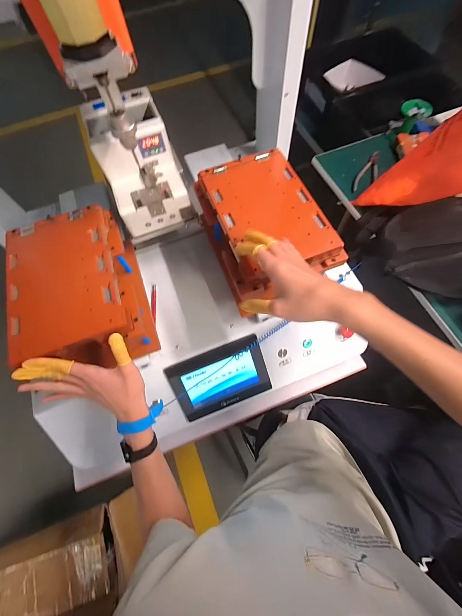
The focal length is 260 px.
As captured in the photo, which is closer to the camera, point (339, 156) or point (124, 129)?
point (124, 129)

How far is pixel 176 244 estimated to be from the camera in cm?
62.8

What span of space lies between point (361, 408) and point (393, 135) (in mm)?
716

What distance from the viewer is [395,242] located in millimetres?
531

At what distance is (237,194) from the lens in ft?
1.520

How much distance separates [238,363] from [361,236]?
1.353 feet

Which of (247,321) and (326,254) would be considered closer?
(326,254)

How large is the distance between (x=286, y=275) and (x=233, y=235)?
0.155 m

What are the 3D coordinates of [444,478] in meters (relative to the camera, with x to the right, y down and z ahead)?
(0.405, 0.322, 0.488)

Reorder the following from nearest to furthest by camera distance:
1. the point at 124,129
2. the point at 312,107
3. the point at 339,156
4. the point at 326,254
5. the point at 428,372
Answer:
the point at 428,372, the point at 124,129, the point at 326,254, the point at 339,156, the point at 312,107

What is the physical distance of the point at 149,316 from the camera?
1.669ft

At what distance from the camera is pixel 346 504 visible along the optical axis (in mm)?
448

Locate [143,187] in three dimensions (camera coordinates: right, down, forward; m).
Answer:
(-0.164, -0.226, 0.482)

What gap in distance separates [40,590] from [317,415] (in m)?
0.991

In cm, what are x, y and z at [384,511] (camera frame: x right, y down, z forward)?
(27.3, 36.0, 45.8)

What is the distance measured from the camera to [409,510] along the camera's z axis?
1.571 feet

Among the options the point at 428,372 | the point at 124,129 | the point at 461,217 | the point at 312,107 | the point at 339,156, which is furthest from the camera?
the point at 312,107

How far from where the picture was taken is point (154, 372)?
0.520 meters

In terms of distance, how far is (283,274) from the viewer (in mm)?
310

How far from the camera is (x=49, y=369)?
0.365 m

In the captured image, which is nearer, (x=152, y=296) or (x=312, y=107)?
(x=152, y=296)

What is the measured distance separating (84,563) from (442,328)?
3.861ft

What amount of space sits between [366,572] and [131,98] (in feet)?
2.464
